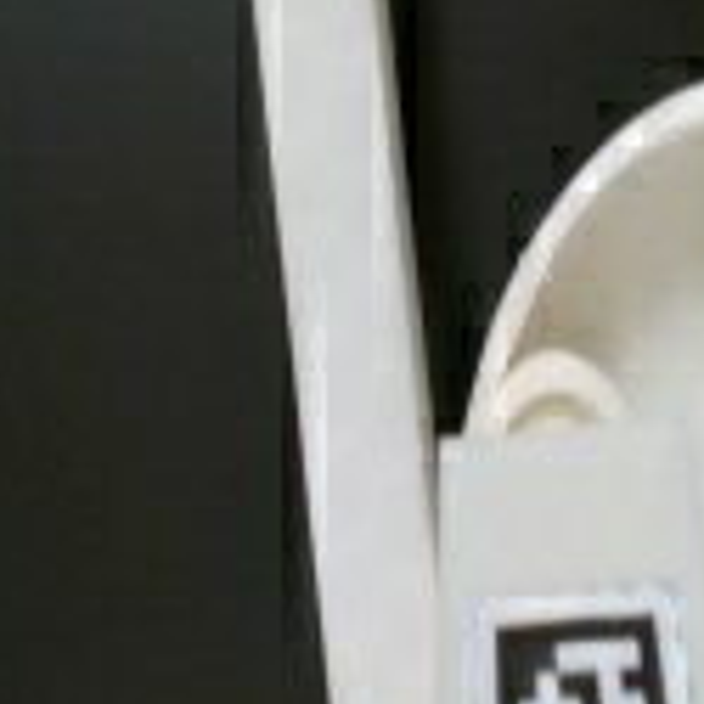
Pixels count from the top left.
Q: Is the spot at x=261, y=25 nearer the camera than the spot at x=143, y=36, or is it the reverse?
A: the spot at x=261, y=25
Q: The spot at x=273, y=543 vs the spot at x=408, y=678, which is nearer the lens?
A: the spot at x=408, y=678
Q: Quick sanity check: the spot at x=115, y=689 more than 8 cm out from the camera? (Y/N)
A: Y
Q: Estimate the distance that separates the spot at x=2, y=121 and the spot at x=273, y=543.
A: 7.7 cm
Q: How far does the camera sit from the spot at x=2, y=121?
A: 19.9 cm
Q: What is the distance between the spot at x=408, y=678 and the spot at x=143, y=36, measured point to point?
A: 9.6 cm
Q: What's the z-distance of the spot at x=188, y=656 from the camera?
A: 19.3 cm
